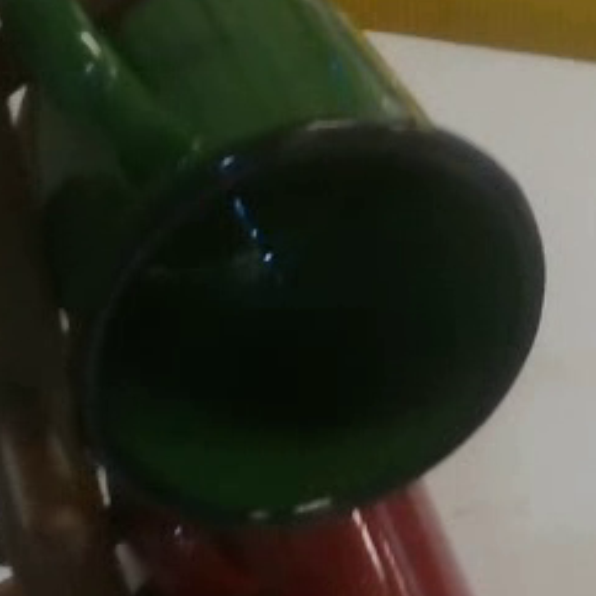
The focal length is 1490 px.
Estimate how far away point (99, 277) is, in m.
0.243
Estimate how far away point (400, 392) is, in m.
0.310
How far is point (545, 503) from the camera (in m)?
0.529
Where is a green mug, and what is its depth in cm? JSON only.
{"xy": [301, 272], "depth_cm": 32.3}
